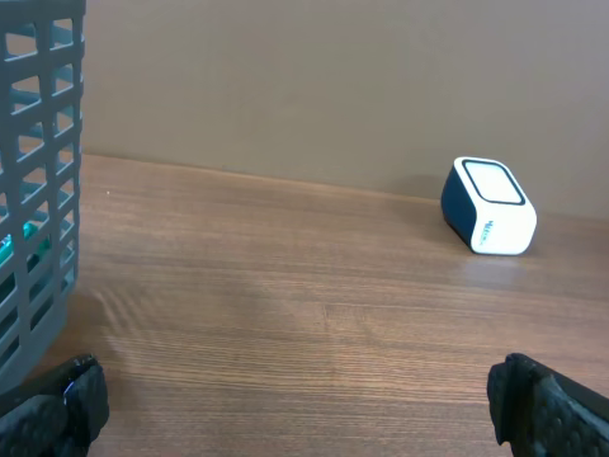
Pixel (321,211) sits 560 mm from the camera.
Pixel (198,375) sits 299 mm from the camera.
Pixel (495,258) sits 527 mm from the camera.
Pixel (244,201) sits 549 mm from the camera.
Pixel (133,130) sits 591 mm from the camera.
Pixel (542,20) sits 537 mm from the camera.
